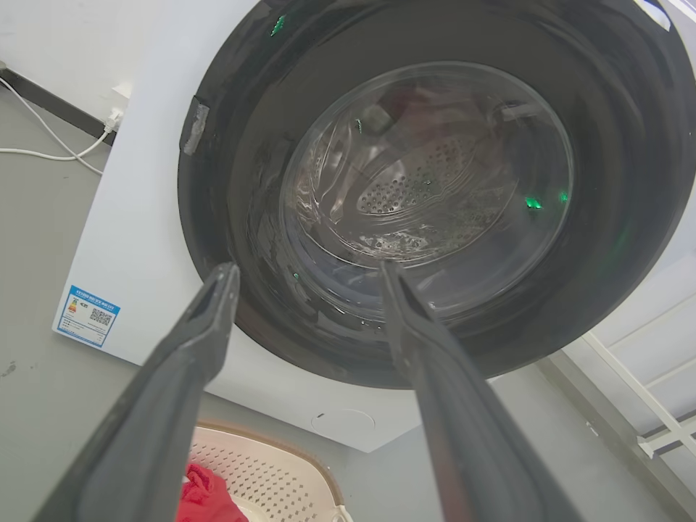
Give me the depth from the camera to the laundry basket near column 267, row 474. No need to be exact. Approx. 0.50 m
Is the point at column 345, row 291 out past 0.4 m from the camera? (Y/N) Y
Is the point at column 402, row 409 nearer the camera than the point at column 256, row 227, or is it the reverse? The point at column 256, row 227
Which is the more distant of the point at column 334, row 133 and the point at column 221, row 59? The point at column 334, row 133
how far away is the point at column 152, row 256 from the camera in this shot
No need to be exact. Approx. 0.43 m
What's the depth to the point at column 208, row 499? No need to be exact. Approx. 0.43 m
